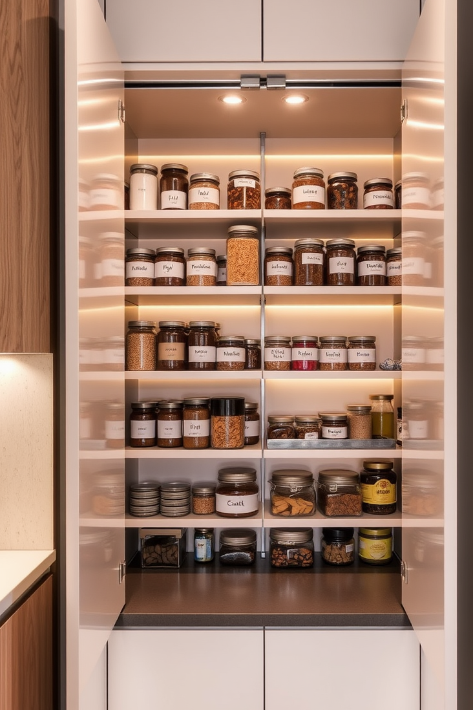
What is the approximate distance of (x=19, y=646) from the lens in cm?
143

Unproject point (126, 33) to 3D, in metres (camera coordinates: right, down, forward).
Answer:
(-0.29, -0.85, 1.80)

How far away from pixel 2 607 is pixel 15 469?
453 millimetres

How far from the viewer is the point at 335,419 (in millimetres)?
1941

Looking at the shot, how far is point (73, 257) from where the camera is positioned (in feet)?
4.13

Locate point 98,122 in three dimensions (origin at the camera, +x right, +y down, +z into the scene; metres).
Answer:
(-0.30, -0.50, 1.44)

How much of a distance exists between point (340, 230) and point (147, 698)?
57.0 inches

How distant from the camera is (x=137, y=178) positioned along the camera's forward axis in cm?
193

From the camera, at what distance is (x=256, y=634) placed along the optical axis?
164 cm

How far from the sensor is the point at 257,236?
1.95 meters

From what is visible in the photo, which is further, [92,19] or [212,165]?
[212,165]

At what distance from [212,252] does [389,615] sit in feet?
3.65

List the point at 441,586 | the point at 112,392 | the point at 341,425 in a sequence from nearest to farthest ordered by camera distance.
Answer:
1. the point at 441,586
2. the point at 112,392
3. the point at 341,425

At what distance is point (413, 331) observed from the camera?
1.53m

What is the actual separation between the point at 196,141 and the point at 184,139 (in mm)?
41

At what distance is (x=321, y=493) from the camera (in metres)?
1.99

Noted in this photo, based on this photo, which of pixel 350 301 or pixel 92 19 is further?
pixel 350 301

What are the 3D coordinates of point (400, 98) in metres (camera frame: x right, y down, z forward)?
(0.46, -0.71, 1.84)

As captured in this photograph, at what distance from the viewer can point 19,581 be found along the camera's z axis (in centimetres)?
146

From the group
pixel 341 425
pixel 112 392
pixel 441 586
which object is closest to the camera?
pixel 441 586

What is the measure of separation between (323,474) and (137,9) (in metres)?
1.40

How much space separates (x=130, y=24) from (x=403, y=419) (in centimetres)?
127

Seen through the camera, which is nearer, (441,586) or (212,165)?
(441,586)
